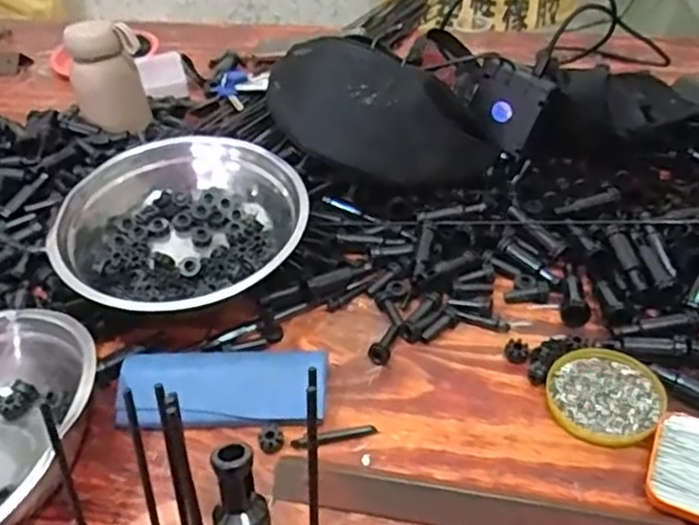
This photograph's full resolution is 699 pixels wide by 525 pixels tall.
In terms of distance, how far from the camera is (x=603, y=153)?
30.18 inches

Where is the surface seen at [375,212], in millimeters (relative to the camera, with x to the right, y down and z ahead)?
(27, -53, 723)

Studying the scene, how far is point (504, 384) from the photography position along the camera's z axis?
1.803 feet

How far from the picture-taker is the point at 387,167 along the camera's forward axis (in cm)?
67.6

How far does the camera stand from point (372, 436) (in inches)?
20.42

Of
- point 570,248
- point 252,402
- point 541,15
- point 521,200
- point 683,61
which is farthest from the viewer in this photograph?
point 541,15

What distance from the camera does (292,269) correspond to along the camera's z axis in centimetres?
65.4

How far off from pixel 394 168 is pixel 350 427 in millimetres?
267

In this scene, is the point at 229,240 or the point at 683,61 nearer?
the point at 229,240

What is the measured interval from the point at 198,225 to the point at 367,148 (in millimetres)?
181

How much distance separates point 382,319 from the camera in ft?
1.996

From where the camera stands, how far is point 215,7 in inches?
81.34

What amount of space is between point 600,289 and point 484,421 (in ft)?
0.553

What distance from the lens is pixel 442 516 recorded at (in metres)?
0.463

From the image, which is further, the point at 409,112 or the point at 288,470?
the point at 409,112

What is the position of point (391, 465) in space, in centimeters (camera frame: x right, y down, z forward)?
(3.0, 14.7, 49.9)

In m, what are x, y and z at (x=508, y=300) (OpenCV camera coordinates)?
(0.142, 0.034, 0.620)

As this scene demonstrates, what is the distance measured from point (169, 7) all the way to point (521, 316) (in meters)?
1.853

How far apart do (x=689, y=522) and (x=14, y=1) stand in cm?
216.3

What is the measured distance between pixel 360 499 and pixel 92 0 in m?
2.056

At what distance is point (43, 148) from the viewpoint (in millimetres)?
815

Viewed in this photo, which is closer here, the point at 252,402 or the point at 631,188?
the point at 252,402

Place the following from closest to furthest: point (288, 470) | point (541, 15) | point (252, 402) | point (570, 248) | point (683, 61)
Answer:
point (288, 470) < point (252, 402) < point (570, 248) < point (683, 61) < point (541, 15)
